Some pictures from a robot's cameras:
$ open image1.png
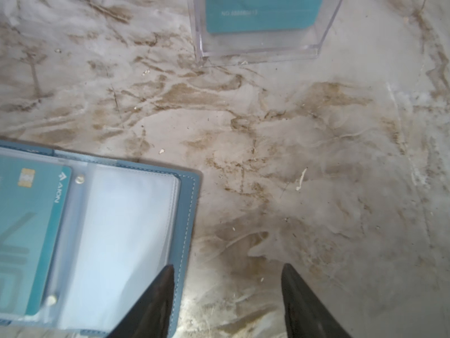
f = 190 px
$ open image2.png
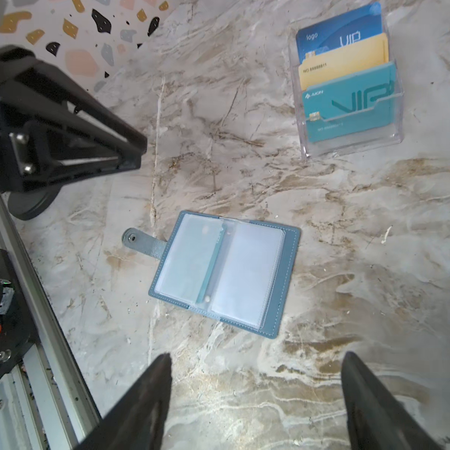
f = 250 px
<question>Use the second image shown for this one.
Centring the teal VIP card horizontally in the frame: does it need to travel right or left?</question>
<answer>Left</answer>
